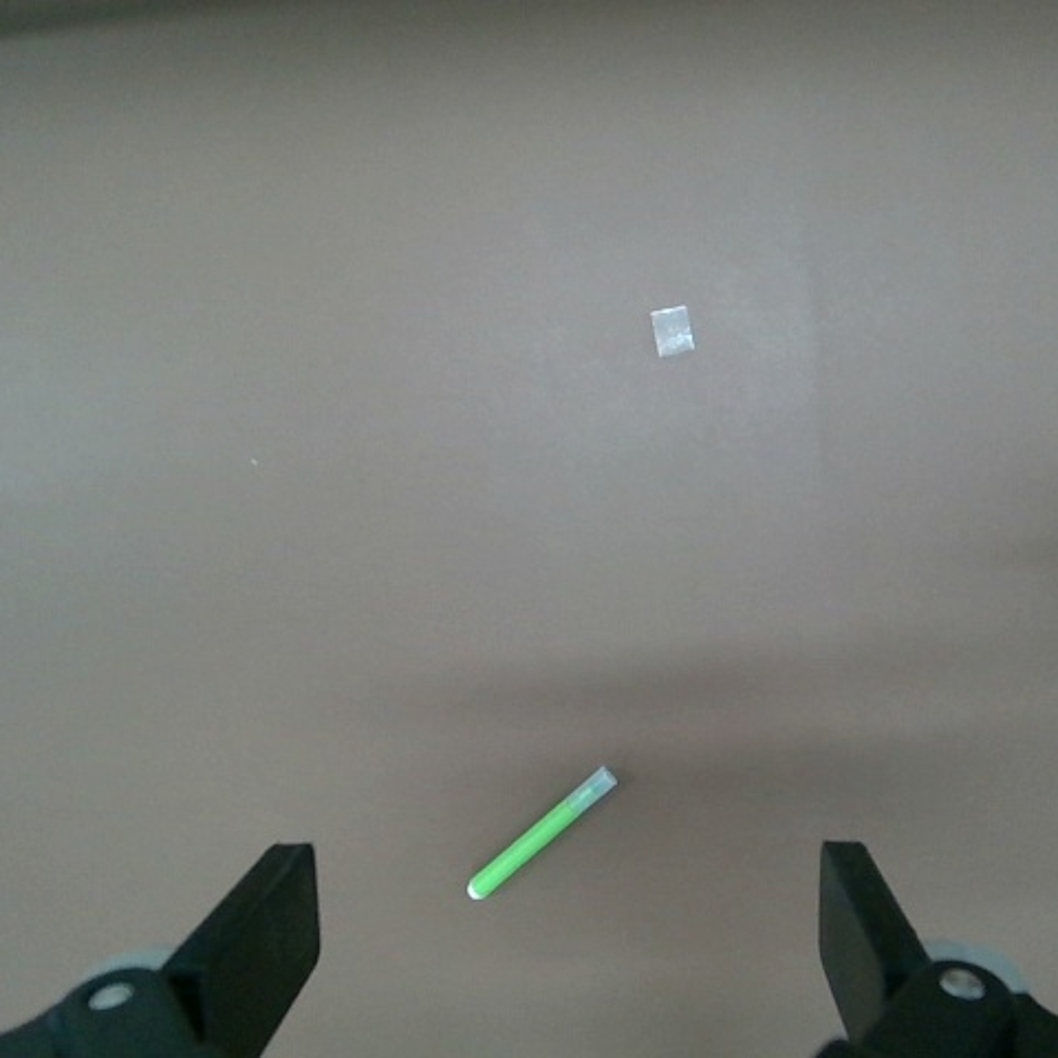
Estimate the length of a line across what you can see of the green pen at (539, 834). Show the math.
Real size ~ 13.5 cm
Edge pixels: (470, 895), (611, 773)
Size in the image = sqrt((611 - 470)**2 + (895 - 773)**2) = 186 px
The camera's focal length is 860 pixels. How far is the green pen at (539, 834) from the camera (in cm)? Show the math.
Distance from the camera = focal length * real size / size in the image = 860 * 13.5 / 186 = 62.4 cm
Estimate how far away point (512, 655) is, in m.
0.592
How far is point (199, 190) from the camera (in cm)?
58.2
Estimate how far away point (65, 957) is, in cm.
64.2
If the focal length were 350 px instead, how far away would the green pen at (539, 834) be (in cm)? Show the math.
Distance from the camera = focal length * real size / size in the image = 350 * 13.5 / 186 = 25.4 cm
